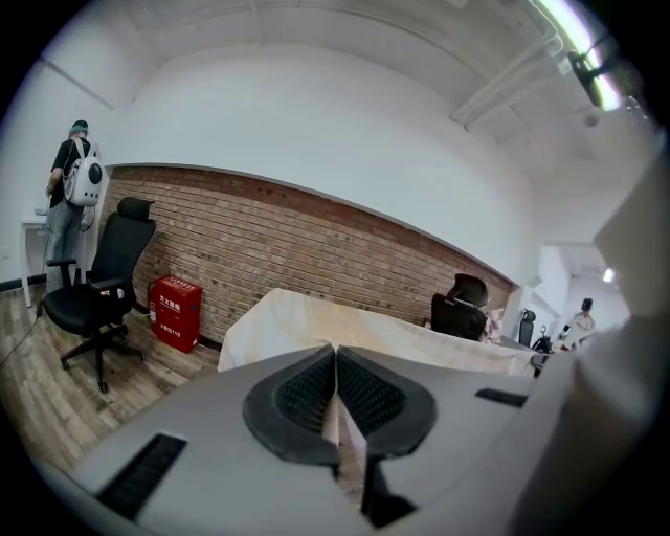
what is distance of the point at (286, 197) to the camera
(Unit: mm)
Roughly 1081 mm.
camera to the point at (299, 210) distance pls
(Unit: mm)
It's 1104 mm away.
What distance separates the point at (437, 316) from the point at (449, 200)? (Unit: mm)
Roughly 985 mm.
